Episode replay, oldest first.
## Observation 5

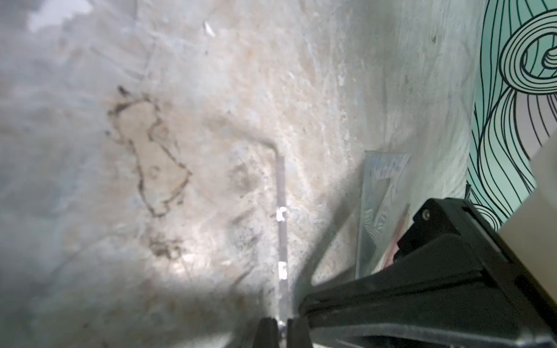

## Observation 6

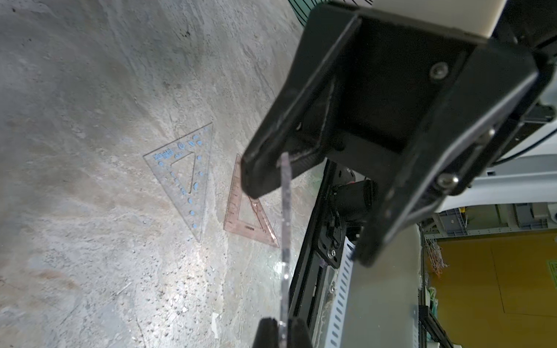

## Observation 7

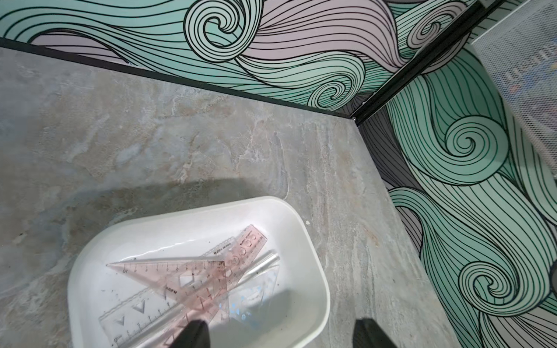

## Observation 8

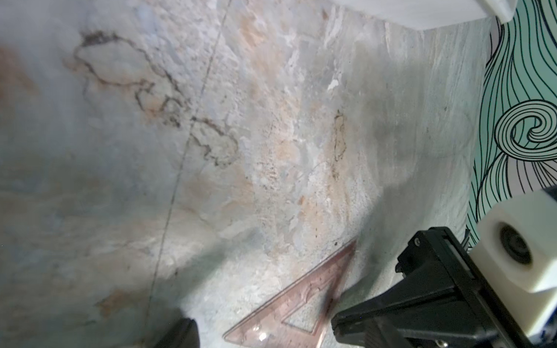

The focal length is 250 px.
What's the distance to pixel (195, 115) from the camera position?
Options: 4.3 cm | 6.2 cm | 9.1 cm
9.1 cm
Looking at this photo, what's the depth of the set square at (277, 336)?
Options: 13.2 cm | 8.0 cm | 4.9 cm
13.2 cm
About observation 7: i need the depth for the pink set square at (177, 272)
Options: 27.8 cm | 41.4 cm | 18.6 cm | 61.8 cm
27.8 cm
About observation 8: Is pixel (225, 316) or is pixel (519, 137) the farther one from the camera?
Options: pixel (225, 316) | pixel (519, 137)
pixel (519, 137)
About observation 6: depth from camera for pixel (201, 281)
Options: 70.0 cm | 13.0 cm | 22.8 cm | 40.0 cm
22.8 cm
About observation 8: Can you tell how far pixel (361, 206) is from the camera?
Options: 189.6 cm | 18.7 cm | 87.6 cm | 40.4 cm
18.7 cm
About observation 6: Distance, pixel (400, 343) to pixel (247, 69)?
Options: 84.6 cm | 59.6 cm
59.6 cm
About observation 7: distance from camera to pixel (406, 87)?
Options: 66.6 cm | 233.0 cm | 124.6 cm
66.6 cm
